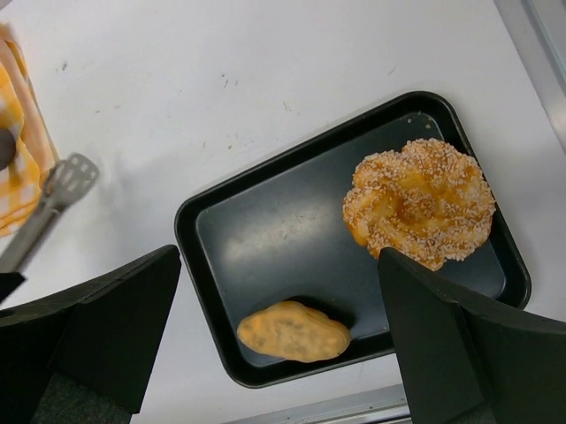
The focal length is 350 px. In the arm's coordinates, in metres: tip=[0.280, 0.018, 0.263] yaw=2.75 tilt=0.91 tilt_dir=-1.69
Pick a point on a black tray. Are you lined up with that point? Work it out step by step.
Black tray: pixel (263, 238)
Going straight down, the gripper lands at: (348, 230)
Offset right in the image ≈ -0.115 m
Offset up in the image ≈ -0.016 m
Image right, in the arm's axes = (cos(yaw), sin(yaw)) = (cos(2.75), sin(2.75)) = (-0.924, 0.382)
Image up, in the arm's axes = (-sin(yaw), cos(yaw)) = (-0.382, -0.924)
Move = offset right * image right + offset up * image up = -0.115 * (-0.924, 0.382) + (-0.016) * (-0.382, -0.924) = (0.112, -0.029) m
Target = tip + move = (0.280, 0.018) + (0.112, -0.029) = (0.392, -0.011) m
Distance to move = sqrt(0.112^2 + (-0.029)^2) = 0.116 m
Lined up (within 0.02 m)? 0.116 >= 0.02, so no
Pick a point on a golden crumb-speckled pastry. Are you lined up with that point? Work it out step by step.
Golden crumb-speckled pastry: pixel (294, 331)
Going straight down, the gripper lands at: (348, 230)
Offset right in the image ≈ -0.065 m
Offset up in the image ≈ -0.111 m
Image right, in the arm's axes = (cos(yaw), sin(yaw)) = (cos(2.75), sin(2.75)) = (-0.924, 0.382)
Image up, in the arm's axes = (-sin(yaw), cos(yaw)) = (-0.382, -0.924)
Move = offset right * image right + offset up * image up = -0.065 * (-0.924, 0.382) + (-0.111) * (-0.382, -0.924) = (0.102, 0.078) m
Target = tip + move = (0.280, 0.018) + (0.102, 0.078) = (0.382, 0.096) m
Distance to move = sqrt(0.102^2 + 0.078^2) = 0.128 m
Lined up (within 0.02 m)? 0.128 >= 0.02, so no
